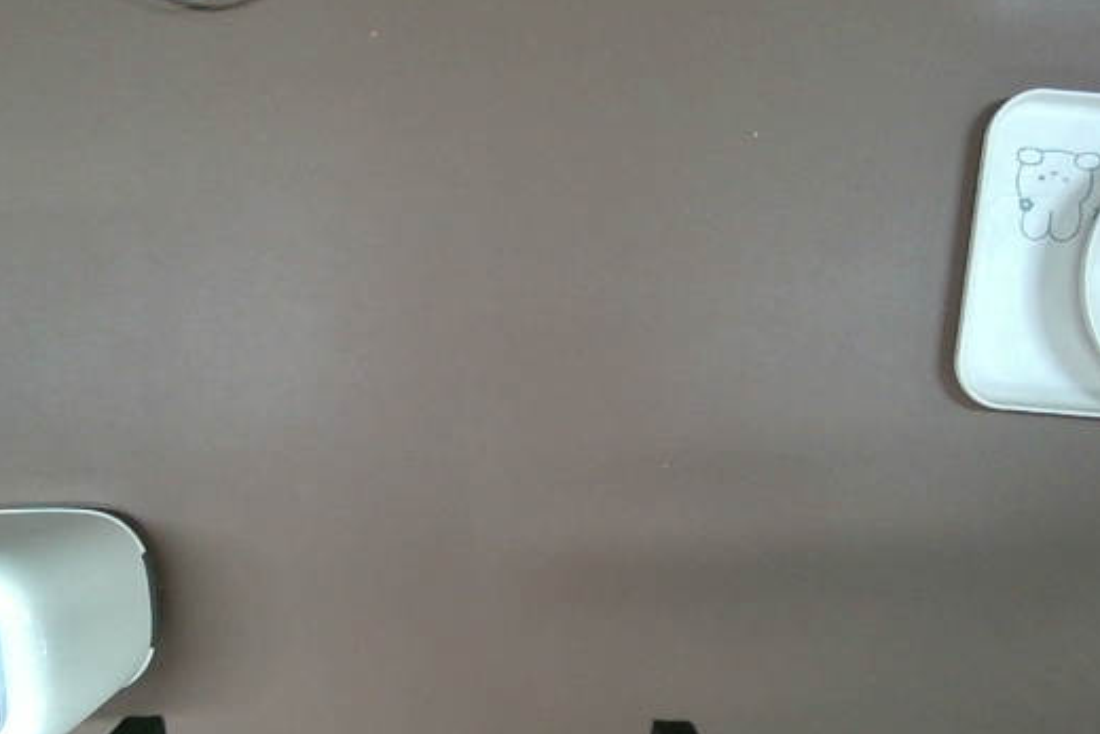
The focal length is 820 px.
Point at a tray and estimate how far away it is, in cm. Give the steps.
Position in the image: (1024, 303)
Edges: (1042, 89), (1042, 411)
Apparent size = 411 − 89 = 322 px
Physical size ≈ 22.3 cm
Distance from the camera = focal length × physical size ÷ apparent size = 820 × 22.3 ÷ 322 = 56.8 cm
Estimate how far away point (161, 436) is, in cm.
59.0
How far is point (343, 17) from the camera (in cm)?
56.6
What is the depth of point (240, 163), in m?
0.575
